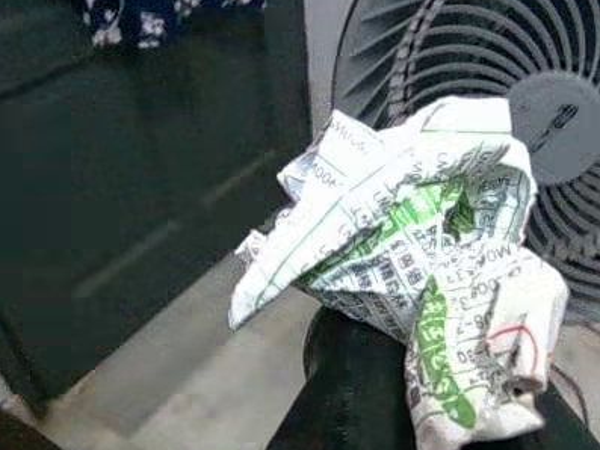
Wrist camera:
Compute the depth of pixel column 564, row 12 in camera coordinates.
~0.311 meters
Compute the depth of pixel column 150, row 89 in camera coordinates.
~1.038 meters
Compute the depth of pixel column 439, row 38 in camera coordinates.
~0.336 meters
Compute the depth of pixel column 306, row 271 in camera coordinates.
~0.073 meters
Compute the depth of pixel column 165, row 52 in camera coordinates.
~1.041 meters
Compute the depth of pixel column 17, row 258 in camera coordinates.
~0.929 meters
